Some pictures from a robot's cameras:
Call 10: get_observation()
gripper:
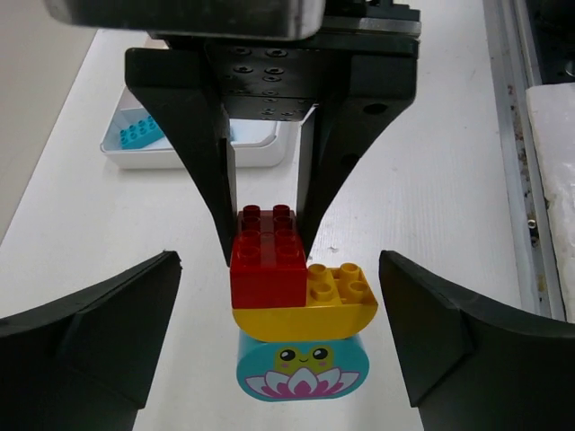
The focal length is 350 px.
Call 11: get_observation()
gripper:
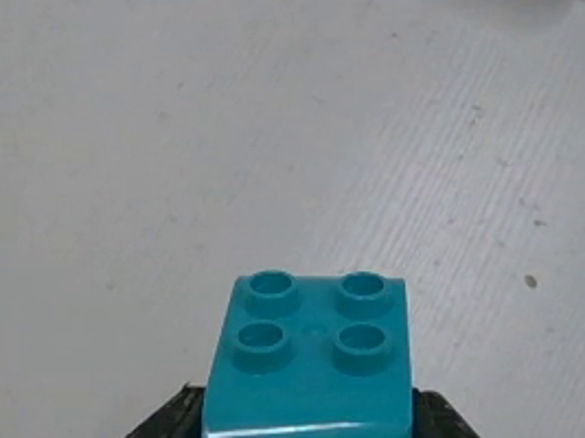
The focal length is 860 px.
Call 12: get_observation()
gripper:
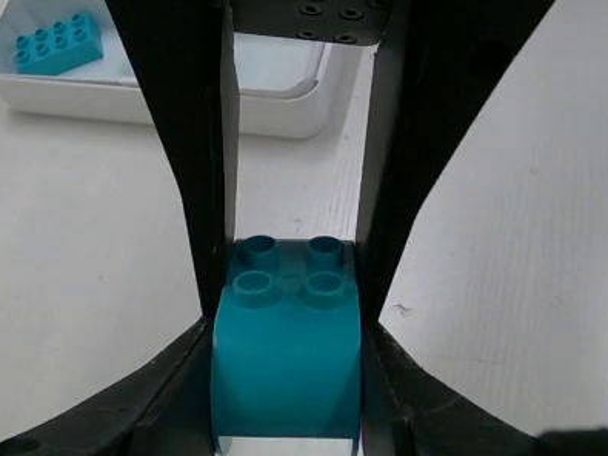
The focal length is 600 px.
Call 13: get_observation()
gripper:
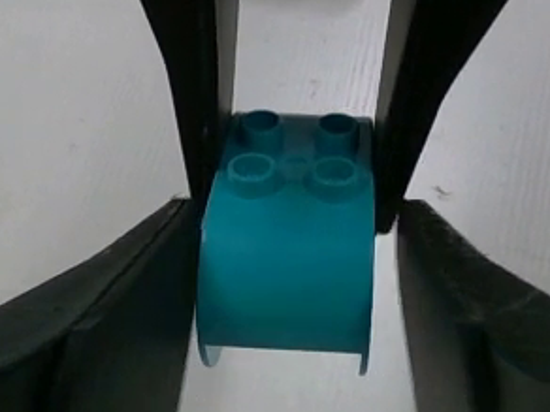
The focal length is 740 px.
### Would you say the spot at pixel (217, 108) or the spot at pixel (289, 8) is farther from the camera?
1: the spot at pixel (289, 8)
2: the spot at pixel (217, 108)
1

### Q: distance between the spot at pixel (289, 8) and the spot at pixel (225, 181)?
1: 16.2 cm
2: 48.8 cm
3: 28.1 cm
3

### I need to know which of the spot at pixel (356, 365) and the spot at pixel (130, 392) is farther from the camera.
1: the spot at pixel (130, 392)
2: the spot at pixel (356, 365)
2

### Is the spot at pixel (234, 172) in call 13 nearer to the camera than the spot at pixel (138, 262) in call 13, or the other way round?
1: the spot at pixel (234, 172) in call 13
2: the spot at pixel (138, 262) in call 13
2

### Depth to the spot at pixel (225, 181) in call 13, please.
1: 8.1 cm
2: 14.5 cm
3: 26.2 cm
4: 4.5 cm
2

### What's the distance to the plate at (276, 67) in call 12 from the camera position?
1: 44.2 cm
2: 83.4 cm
1

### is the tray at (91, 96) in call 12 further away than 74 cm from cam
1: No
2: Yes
1

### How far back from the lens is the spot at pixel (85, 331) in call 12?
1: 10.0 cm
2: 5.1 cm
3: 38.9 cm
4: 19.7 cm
3

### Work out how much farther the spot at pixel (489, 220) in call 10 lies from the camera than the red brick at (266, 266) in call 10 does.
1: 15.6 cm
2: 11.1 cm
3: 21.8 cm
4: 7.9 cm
3

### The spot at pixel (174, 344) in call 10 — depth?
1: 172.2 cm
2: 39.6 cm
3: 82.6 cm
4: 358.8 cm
2

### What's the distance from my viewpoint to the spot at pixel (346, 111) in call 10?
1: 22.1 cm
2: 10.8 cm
2

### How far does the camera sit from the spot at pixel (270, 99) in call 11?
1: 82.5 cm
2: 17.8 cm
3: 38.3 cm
3

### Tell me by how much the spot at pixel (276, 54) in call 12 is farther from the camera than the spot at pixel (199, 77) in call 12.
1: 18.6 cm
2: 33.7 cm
2

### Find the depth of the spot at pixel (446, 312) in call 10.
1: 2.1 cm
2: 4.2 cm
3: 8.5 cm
3

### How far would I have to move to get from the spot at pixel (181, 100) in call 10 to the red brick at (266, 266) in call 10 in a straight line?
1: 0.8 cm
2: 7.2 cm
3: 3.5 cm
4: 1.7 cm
2

